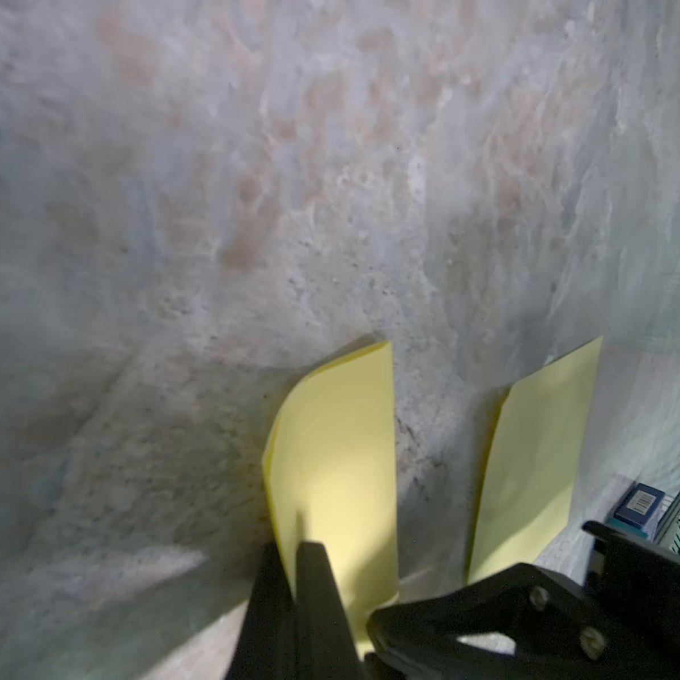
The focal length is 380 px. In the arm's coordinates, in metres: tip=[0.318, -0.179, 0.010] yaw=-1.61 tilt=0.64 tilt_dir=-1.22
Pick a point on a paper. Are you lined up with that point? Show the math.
Paper: pixel (532, 463)
Where the gripper would land, going straight down: (283, 549)
Offset right in the picture ≈ 0.148 m
Offset up in the picture ≈ -0.026 m (as if seen from straight overhead; perspective puts the point's pixel above the landing spot)
Picture right, in the arm's axes = (cos(yaw), sin(yaw)) = (cos(-1.61), sin(-1.61)) = (-0.039, -0.999)
Picture up, in the arm's axes = (-sin(yaw), cos(yaw)) = (0.999, -0.039)
Move = offset right × picture right + offset up × picture up = 0.148 × (-0.039, -0.999) + (-0.026) × (0.999, -0.039) = (-0.032, -0.147) m
New position = tip + move = (0.318, -0.179) + (-0.032, -0.147) = (0.286, -0.326) m
Length of the move = √((-0.032)² + (-0.147)²) = 0.150 m
Lined up (within 0.02 m)? 0.150 ≥ 0.02, so no
